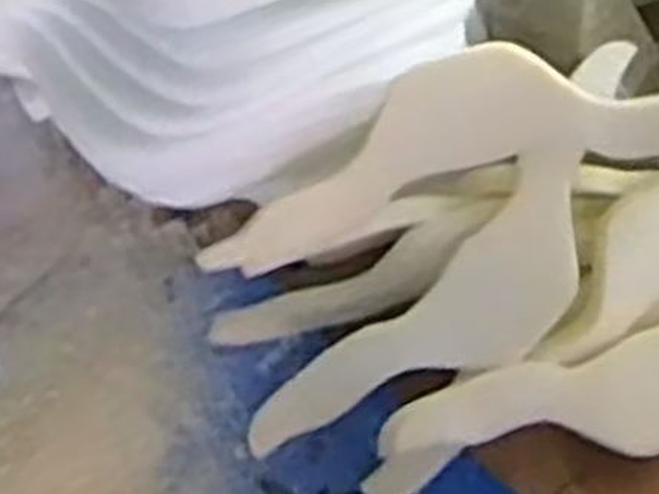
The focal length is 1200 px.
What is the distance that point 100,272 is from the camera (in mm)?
671

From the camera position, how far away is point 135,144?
54.0 cm

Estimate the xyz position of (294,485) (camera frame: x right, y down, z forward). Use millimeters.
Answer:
(-15, 115, 604)

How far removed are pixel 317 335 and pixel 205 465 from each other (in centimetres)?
8.4

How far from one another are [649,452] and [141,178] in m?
0.274

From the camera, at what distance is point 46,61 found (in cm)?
55.5

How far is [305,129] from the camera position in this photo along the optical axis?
56.5 centimetres

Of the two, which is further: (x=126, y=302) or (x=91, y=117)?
(x=126, y=302)

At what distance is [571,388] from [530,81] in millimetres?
148

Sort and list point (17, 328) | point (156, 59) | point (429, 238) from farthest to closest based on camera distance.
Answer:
point (17, 328)
point (429, 238)
point (156, 59)

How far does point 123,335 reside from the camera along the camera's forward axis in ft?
2.151

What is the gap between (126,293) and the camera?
2.177ft

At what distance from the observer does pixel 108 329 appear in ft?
2.160

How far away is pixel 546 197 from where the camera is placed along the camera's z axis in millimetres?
557

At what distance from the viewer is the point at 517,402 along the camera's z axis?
0.564 meters

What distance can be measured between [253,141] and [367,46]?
0.069 metres

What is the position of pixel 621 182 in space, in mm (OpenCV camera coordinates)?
(145, -32, 585)

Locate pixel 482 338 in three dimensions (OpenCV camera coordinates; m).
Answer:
(0.071, 0.043, 0.559)

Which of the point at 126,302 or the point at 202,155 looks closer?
the point at 202,155

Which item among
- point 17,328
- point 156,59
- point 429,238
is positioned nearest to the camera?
point 156,59

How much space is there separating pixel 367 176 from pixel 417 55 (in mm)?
68

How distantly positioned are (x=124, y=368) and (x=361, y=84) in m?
0.199

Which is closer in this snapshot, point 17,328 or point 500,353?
point 500,353
